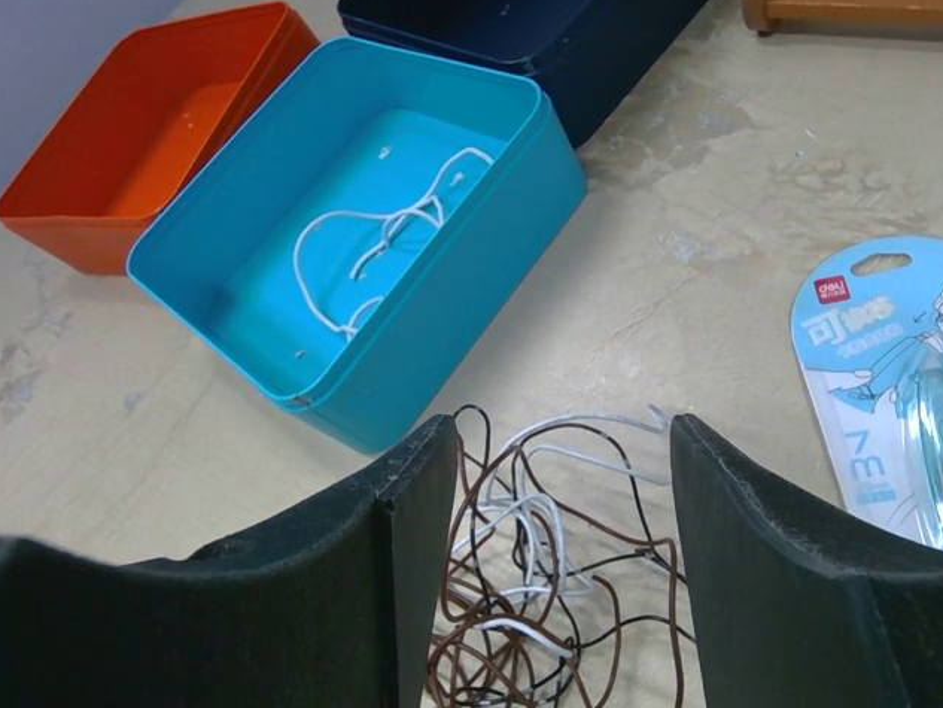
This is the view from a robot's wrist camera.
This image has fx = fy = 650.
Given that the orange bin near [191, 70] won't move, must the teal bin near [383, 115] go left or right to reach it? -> left
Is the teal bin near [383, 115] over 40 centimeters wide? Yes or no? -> no
